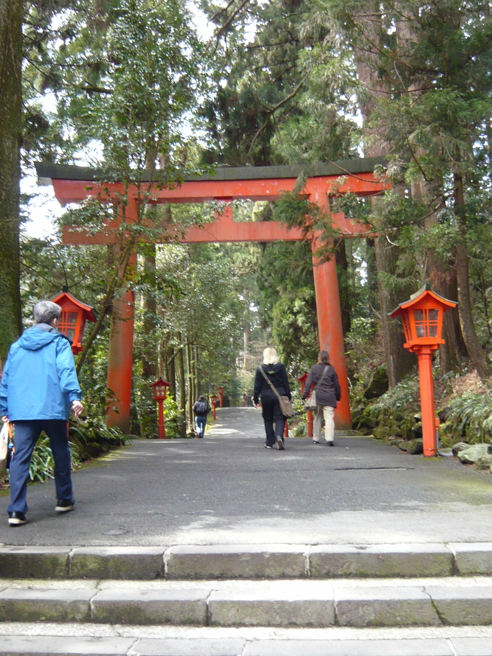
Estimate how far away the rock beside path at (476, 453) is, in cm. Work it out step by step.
Edges: (461, 461), (489, 444)
Physical size ≈ 38.6 cm
Apparent size = √((489 − 461)² + (461 − 444)²) = 33 px
Focal length ≈ 630 px
Depth = focal length × physical size / apparent size = 630 × 38.6 / 33 = 736.9 cm
